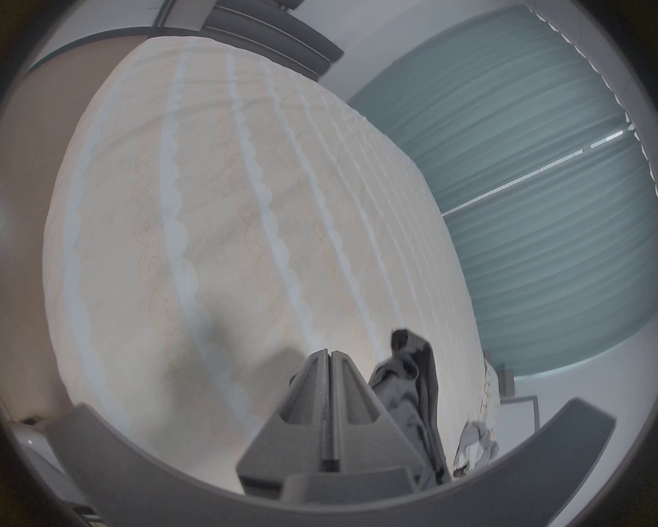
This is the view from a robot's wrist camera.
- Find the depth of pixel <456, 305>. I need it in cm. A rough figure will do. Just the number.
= 58
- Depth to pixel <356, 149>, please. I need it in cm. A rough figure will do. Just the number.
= 36
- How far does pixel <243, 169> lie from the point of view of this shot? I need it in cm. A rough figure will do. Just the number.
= 15
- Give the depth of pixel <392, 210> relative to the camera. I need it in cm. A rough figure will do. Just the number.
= 36
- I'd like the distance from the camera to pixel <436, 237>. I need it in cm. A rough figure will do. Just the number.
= 63
